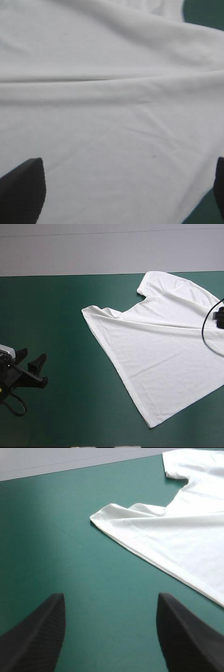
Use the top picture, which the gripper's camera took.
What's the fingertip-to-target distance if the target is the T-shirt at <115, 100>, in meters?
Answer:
Approximately 0.232 meters.
